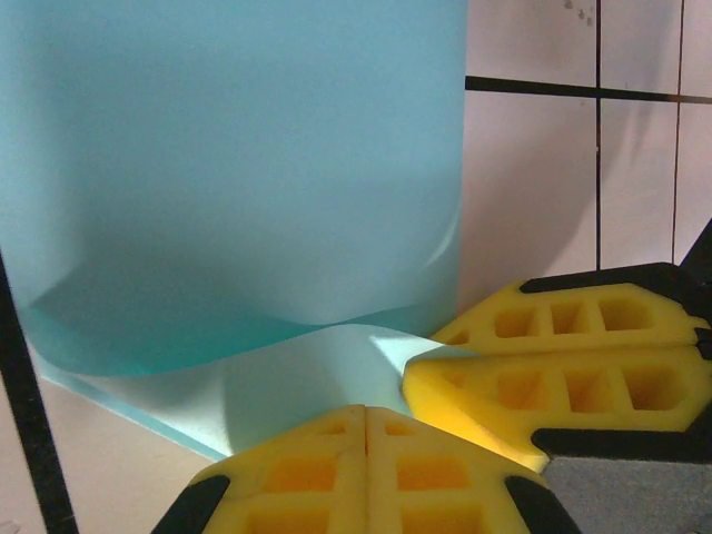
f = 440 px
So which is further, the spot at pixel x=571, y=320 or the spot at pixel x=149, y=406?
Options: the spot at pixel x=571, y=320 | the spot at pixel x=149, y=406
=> the spot at pixel x=571, y=320
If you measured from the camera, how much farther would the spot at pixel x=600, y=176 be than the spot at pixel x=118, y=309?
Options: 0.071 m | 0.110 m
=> 0.110 m
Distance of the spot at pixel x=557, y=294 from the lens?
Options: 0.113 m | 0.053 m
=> 0.113 m
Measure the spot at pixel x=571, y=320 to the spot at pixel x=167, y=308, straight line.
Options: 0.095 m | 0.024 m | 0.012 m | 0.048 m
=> 0.095 m
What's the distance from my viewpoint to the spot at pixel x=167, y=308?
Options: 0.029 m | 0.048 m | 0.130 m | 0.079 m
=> 0.079 m
